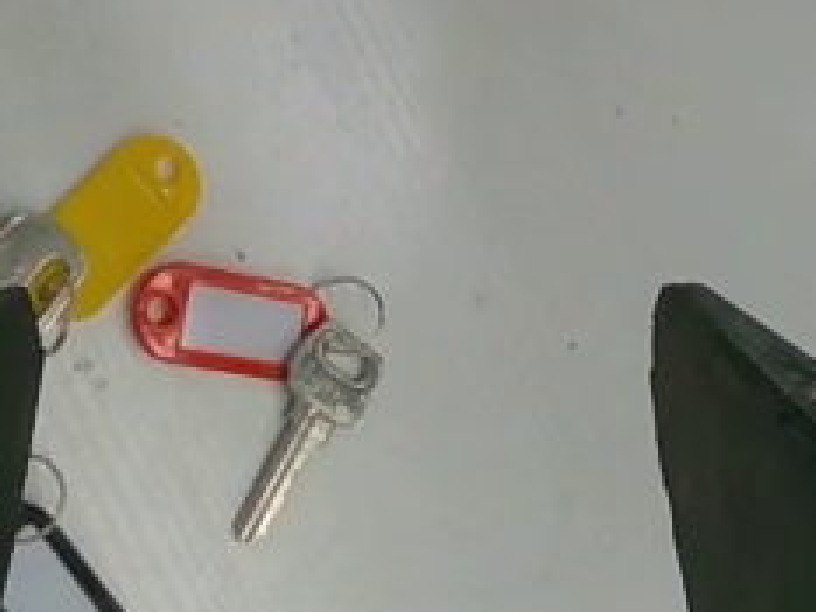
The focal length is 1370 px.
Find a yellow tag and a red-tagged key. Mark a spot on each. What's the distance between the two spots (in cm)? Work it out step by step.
Yellow tag: pixel (138, 194), depth ≈ 29.8 cm
Red-tagged key: pixel (201, 316), depth ≈ 30.1 cm
Difference across the image ≈ 3.0 cm
Depth difference = 30.1 - 29.8 = 0.3 cm
Distance = √(difference across the image² + depth difference²) = √(3.0² + 0.3²) = 3.0 cm
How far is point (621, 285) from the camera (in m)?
0.366
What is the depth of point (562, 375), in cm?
35.2
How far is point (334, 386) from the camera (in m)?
0.314
